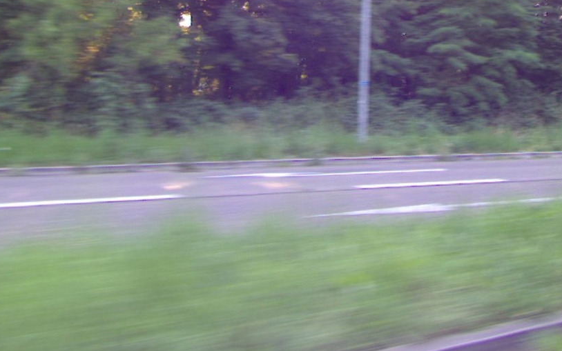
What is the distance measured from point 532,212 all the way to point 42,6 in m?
15.1

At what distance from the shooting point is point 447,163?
14.1m

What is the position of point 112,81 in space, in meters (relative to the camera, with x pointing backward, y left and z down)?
(-17.47, 4.33, -2.33)

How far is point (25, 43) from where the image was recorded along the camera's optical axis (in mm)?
17326

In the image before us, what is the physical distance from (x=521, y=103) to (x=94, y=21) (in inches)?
638

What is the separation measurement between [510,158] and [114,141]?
28.5 feet

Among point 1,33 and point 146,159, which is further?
point 1,33

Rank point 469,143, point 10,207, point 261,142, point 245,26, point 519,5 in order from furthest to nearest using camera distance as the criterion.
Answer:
1. point 519,5
2. point 245,26
3. point 469,143
4. point 261,142
5. point 10,207

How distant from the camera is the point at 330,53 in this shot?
2421 centimetres

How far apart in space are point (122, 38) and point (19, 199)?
1003cm

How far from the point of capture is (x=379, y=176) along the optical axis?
38.7 ft

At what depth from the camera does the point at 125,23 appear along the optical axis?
19484 mm

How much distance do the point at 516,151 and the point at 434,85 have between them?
6738mm

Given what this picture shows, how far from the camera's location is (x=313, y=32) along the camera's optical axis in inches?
911

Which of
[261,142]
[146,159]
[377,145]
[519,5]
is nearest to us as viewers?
[146,159]

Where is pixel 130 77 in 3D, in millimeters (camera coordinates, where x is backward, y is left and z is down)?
(-18011, 3974, -2502)

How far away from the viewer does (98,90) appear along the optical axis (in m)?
17.9

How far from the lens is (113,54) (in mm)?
17814

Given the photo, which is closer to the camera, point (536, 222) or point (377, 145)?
point (536, 222)

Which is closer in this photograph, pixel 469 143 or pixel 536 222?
pixel 536 222

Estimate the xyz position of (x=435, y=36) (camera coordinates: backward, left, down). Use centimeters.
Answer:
(-2437, -569, -488)

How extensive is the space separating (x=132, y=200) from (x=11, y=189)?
216 centimetres

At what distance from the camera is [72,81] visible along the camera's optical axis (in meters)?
18.8
